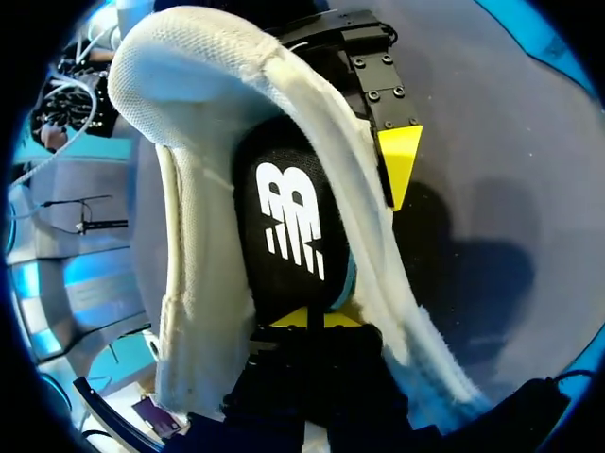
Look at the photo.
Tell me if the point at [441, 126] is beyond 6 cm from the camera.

yes

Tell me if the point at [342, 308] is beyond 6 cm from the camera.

yes

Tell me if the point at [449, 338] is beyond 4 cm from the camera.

yes

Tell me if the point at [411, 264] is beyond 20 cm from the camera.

no

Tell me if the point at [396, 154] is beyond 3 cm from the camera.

yes

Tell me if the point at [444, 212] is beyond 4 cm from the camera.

yes

